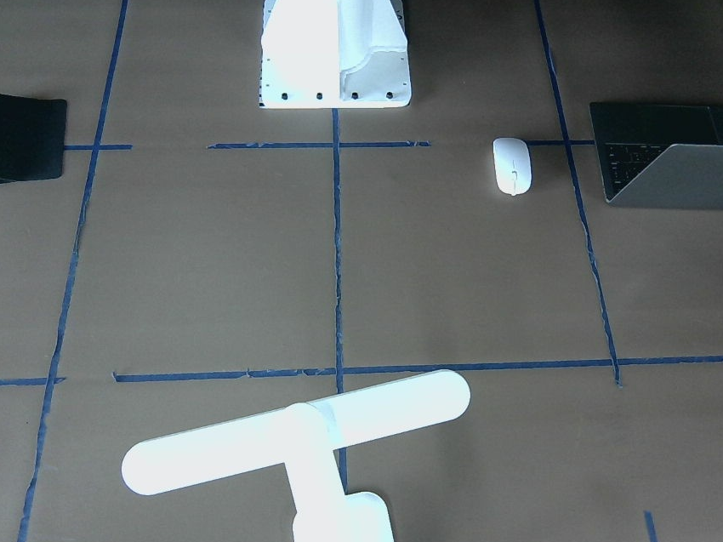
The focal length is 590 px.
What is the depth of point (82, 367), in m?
0.819
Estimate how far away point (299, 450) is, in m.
0.448
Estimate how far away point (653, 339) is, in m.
0.879
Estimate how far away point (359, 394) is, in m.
0.471
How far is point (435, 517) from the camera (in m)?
0.758
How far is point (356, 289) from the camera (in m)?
0.887
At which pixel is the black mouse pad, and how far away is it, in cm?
(24, 138), 96.8 cm
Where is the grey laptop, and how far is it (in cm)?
(667, 156), 78.9 cm
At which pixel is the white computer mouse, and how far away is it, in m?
(511, 156), 0.975 m
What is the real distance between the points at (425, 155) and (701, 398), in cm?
56.8
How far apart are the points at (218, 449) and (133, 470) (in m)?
0.063
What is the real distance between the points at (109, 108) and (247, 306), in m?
0.453
